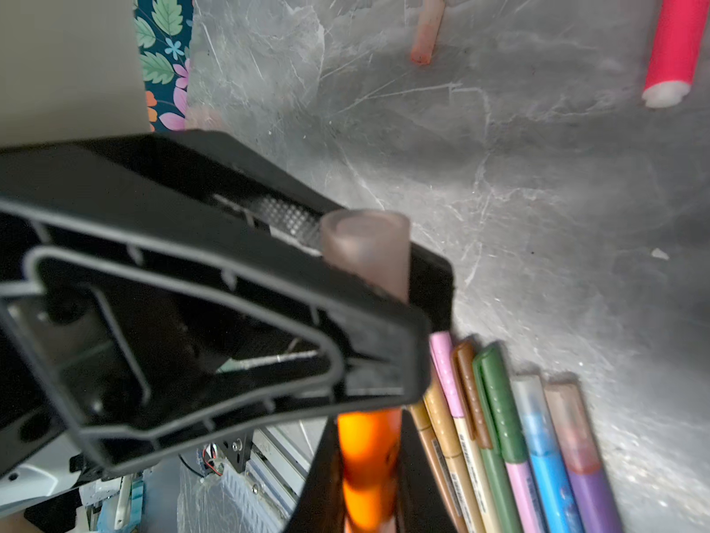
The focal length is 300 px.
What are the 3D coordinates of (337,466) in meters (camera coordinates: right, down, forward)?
(-0.004, 0.043, 0.071)

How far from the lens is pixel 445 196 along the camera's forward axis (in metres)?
0.20

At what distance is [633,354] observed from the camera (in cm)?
13.9

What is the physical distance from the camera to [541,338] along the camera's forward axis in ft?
0.54

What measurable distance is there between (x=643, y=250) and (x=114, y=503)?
37.21 inches

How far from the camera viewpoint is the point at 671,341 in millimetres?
130

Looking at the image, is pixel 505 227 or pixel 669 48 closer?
pixel 669 48

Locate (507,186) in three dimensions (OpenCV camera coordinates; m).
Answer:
(0.093, -0.046, 0.177)

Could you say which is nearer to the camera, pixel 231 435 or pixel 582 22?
pixel 231 435

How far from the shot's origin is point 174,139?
83 mm

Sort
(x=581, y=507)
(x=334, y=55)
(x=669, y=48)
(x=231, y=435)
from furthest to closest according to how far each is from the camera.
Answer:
(x=334, y=55) → (x=581, y=507) → (x=669, y=48) → (x=231, y=435)

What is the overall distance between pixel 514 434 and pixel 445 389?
4.4cm

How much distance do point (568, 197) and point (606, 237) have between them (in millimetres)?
26

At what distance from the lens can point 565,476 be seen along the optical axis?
0.498 ft

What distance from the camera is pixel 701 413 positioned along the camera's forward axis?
12.4cm

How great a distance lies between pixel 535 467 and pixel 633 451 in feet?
0.15

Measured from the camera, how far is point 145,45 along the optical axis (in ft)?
1.82

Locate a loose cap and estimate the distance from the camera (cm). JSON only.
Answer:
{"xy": [426, 33], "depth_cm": 20.3}
